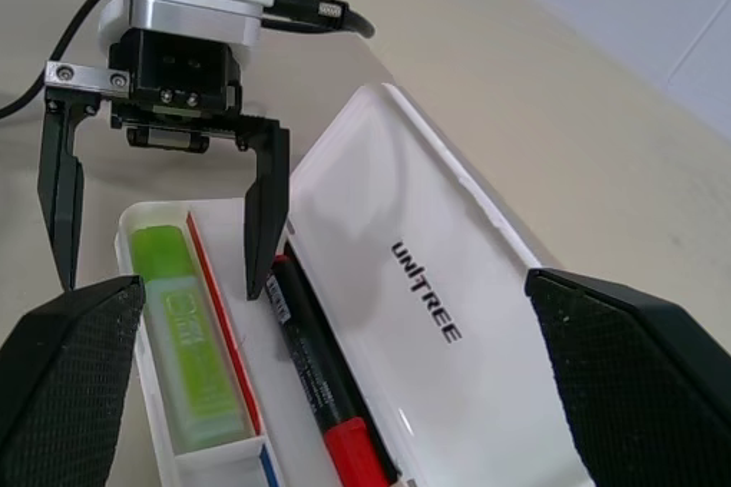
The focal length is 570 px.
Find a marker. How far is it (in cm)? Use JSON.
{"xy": [344, 428], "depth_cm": 22.9}
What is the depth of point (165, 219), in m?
0.295
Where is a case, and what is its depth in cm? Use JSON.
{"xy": [413, 261], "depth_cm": 24.0}
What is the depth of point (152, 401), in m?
0.235
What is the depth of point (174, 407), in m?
0.235
